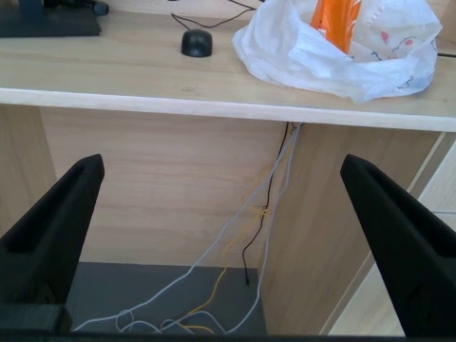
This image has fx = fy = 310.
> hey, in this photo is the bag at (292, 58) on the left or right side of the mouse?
right
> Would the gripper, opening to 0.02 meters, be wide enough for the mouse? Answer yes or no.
no
